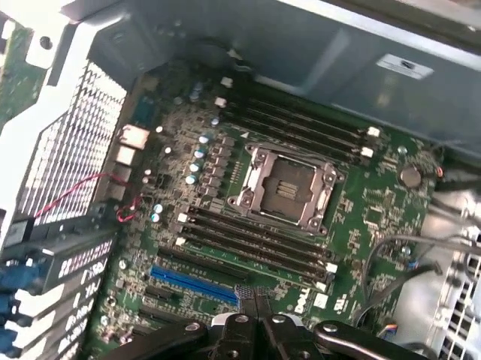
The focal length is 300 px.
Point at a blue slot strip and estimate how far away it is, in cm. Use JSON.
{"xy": [174, 277], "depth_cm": 28.3}
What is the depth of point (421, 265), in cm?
30.3
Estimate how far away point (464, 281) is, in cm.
30.3
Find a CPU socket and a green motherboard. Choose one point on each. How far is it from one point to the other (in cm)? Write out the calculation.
CPU socket: at (286, 189), depth ≈ 29.4 cm
Green motherboard: at (209, 239), depth ≈ 29.2 cm
Difference in the image plane ≈ 9.1 cm
Depth difference = 29.4 − 29.2 = 0.2 cm
Straight-line distance = √(difference in the image plane² + depth difference²) = √(9.1² + 0.2²) = 9.1 cm
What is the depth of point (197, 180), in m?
0.29
